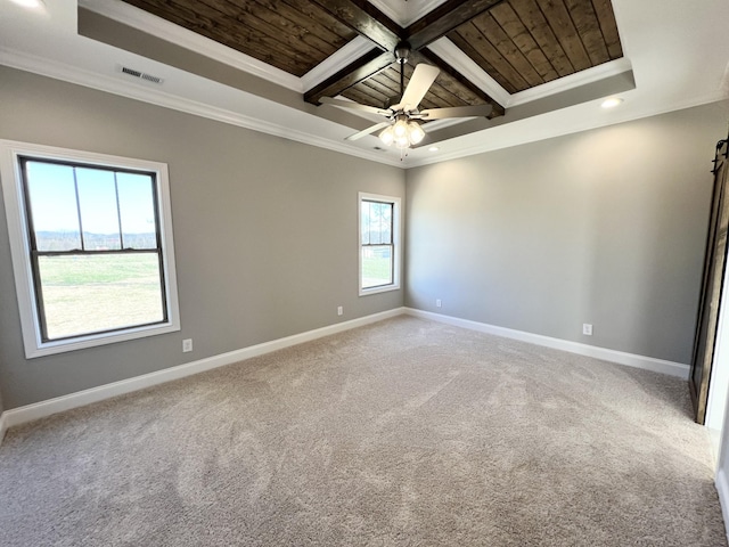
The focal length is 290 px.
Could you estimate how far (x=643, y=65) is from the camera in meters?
2.25

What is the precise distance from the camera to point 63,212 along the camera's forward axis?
2.43 metres

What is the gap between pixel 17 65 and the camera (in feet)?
7.04

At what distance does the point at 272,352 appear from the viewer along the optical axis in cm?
368

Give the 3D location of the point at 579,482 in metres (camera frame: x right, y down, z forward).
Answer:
(1.25, 1.22, 1.72)

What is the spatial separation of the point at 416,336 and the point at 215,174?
3.23 metres

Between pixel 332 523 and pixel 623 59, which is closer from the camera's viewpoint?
pixel 332 523

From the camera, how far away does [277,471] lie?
71.7 inches

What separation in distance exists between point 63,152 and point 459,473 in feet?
12.2

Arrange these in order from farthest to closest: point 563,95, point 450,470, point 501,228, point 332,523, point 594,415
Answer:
point 501,228 > point 563,95 > point 594,415 > point 450,470 > point 332,523

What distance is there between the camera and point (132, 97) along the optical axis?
2.58m

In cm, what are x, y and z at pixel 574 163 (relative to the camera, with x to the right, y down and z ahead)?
(249, -130, 349)

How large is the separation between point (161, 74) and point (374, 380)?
3.27 meters

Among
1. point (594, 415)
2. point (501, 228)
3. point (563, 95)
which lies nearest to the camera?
point (594, 415)

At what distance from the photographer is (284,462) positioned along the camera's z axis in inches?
74.7

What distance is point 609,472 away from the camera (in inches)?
70.8

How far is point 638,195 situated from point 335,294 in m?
3.73

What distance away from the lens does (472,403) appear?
255 cm

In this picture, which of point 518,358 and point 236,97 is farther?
point 518,358

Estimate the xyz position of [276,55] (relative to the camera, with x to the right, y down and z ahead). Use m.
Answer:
(-0.77, -1.90, 2.56)

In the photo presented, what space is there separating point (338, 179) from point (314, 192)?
18.6 inches

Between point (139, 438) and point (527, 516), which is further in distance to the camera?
point (139, 438)

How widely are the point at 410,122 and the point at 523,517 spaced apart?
2680 millimetres
